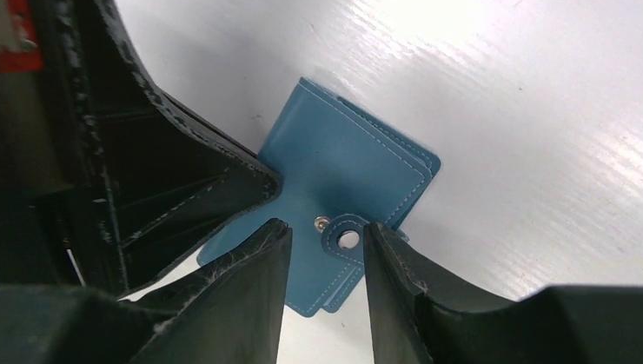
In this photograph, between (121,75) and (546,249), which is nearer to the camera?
(121,75)

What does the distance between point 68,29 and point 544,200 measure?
188mm

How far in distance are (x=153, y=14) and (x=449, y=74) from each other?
5.79 inches

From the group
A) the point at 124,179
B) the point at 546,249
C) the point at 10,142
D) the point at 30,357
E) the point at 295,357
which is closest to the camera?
the point at 30,357

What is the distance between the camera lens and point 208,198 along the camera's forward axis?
0.14 metres

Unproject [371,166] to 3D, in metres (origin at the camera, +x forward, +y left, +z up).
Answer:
(0.172, -0.023, 0.007)

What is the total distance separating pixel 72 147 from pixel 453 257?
16.9cm

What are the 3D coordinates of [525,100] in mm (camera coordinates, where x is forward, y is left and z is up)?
(163, -90, 36)

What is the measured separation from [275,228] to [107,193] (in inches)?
2.04

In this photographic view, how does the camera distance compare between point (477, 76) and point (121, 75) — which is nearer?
point (121, 75)

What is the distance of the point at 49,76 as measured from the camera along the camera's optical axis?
0.07 metres

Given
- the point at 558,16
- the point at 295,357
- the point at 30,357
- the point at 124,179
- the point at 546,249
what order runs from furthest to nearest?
the point at 295,357
the point at 546,249
the point at 558,16
the point at 124,179
the point at 30,357

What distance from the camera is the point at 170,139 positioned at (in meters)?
0.12

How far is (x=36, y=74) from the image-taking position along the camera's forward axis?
0.07 metres

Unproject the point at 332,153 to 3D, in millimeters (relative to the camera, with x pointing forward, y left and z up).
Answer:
(172, -5, 13)

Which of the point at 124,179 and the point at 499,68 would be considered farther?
the point at 499,68

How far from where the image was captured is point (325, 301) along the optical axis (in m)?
0.20

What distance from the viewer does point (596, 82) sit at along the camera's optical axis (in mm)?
155

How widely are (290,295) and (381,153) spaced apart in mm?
92

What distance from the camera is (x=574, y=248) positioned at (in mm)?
176

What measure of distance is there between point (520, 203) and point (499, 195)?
0.01 metres

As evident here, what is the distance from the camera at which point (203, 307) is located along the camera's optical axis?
0.06 metres

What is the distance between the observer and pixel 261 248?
106mm
